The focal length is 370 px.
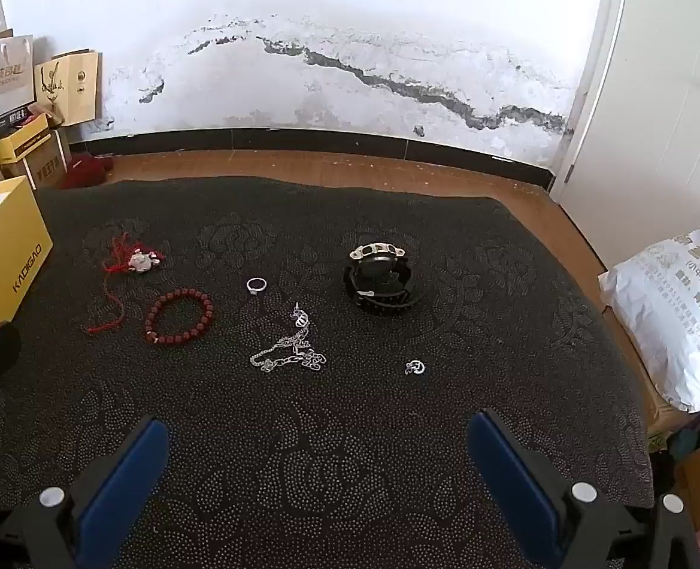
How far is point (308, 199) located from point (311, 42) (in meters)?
1.192

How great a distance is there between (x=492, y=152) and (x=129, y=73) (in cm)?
173.6

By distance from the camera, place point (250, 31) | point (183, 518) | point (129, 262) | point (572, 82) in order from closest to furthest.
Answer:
point (183, 518) < point (129, 262) < point (250, 31) < point (572, 82)

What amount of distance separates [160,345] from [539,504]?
0.995 feet

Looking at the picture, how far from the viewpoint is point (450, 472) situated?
23.9 centimetres

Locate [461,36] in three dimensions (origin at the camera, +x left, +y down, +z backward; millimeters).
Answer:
(-489, -1057, -1246)

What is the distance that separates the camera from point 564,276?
439mm

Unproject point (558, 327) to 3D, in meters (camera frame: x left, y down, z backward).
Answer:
(-0.236, 0.044, -0.364)

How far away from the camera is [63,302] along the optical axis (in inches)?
11.74

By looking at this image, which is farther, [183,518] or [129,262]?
[129,262]

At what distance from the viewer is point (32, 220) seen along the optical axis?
0.302 metres

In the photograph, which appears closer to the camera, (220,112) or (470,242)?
(470,242)

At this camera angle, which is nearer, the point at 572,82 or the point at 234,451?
the point at 234,451

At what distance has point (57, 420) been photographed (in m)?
0.212

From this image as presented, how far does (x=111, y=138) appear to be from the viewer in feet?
4.659

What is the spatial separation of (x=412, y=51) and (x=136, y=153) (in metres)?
1.358

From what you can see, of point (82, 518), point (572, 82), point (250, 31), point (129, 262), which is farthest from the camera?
point (572, 82)

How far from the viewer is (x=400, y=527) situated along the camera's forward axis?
205 millimetres

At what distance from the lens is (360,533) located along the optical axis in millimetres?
200

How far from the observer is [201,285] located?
341mm

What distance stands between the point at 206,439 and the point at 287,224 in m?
0.268

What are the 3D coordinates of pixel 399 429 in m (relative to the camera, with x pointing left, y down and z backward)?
(-0.039, 0.108, -0.261)

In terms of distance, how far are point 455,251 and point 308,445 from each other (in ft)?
0.959
